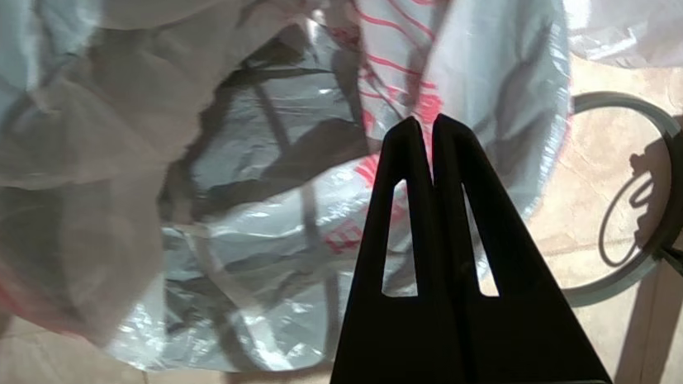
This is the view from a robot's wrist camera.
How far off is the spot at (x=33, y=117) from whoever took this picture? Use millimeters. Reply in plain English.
From the lens, the spot at (x=33, y=117) is about 215 mm away.
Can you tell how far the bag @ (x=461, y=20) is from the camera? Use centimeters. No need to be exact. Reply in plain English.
Along the camera's viewing axis, the bag @ (x=461, y=20) is 23 cm out.
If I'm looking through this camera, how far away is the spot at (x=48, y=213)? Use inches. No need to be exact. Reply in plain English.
The camera is separated from the spot at (x=48, y=213) by 9 in.
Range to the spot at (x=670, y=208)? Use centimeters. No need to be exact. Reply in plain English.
The spot at (x=670, y=208) is at a depth of 61 cm.
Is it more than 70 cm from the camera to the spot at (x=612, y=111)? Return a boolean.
False
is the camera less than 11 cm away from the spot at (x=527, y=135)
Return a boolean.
False
